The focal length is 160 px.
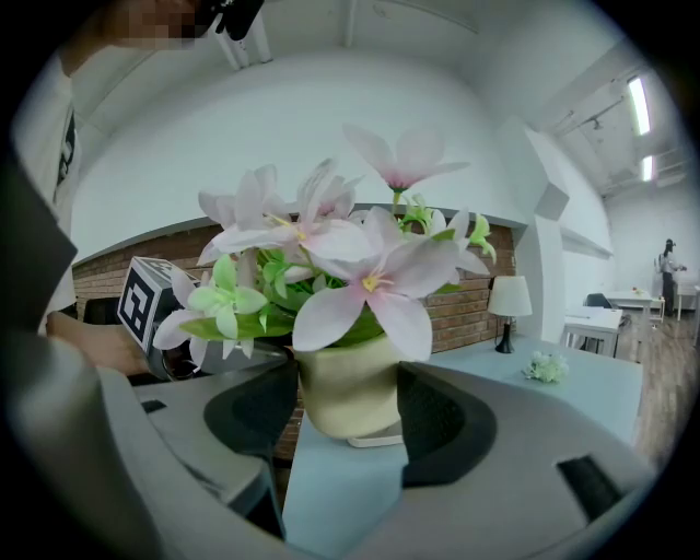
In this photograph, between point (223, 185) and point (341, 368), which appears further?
point (223, 185)

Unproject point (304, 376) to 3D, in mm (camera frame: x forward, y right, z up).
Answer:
(90, -27, -60)

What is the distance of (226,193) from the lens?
0.52 meters

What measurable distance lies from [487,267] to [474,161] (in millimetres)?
575

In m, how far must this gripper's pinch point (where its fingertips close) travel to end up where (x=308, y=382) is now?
0.03

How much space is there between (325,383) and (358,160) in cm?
71.9

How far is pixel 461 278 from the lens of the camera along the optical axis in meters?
0.74

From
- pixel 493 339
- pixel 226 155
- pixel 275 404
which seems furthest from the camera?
pixel 493 339

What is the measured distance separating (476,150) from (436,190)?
0.47 metres

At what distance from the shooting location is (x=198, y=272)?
0.63 meters

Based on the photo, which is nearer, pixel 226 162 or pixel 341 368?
pixel 341 368

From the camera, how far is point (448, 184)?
60.4cm

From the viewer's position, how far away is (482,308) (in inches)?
29.12

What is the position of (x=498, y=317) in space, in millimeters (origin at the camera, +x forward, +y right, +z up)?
(742, 857, -225)

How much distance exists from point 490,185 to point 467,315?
0.69 m

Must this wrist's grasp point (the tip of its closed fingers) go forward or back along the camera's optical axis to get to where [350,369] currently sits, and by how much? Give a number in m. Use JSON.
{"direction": "back", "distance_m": 0.026}

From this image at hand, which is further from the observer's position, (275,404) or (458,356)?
(458,356)

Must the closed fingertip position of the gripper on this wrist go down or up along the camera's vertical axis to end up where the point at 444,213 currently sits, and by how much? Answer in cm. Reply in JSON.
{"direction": "up", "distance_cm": 34.3}

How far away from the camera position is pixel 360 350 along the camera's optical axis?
8.1 cm

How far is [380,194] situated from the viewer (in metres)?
0.57

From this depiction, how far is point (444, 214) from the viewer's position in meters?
0.66

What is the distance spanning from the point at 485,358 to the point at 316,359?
839 mm

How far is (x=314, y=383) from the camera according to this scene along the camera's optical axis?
8.6 centimetres

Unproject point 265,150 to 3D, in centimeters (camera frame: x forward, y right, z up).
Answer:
(53.4, -34.5, 52.9)

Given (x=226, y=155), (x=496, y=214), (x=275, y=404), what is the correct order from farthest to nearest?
(x=496, y=214)
(x=226, y=155)
(x=275, y=404)

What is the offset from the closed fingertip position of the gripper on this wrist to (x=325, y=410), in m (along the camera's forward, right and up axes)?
(-0.023, -0.007, -0.027)

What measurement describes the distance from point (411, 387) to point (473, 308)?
913 mm
